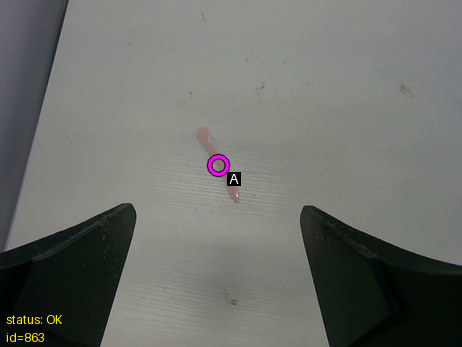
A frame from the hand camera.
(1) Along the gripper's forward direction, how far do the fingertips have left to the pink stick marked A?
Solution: 15.8 centimetres.
